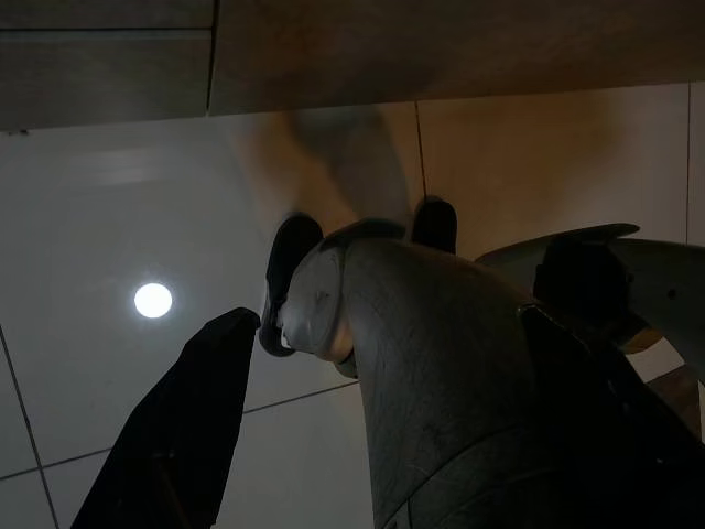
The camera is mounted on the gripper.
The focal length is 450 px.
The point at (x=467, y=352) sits 13.2 cm from the camera.
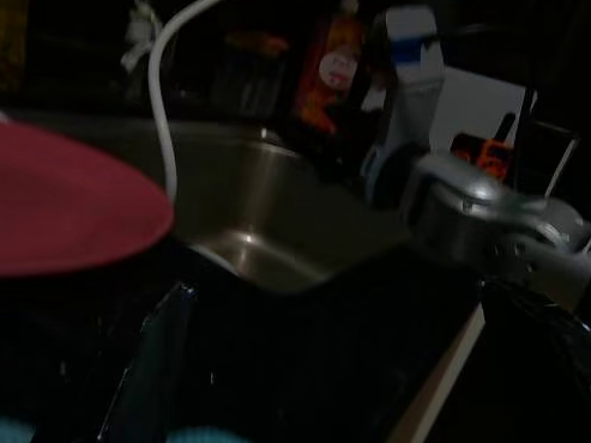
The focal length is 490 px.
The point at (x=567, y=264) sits 23.3 cm from the camera.
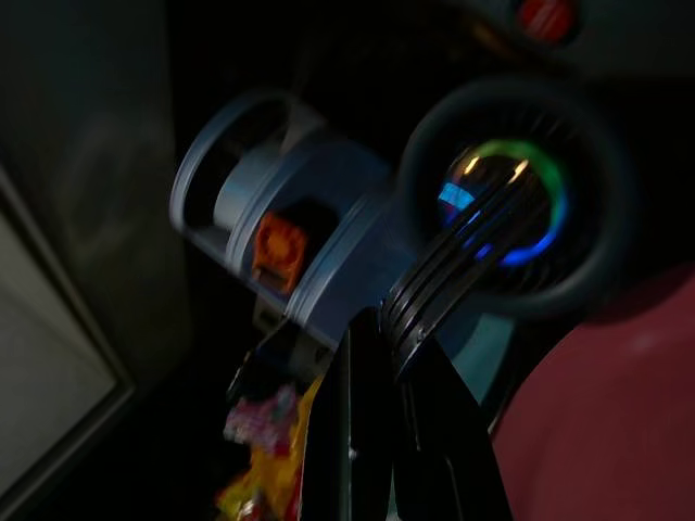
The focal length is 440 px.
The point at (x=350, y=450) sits 6.9 cm from the camera.
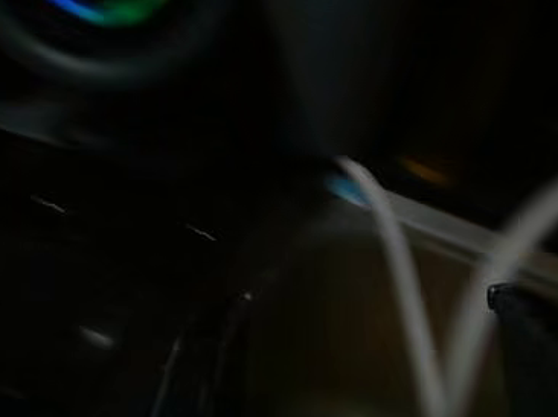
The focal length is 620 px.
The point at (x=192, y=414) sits 7.3 cm from the camera.
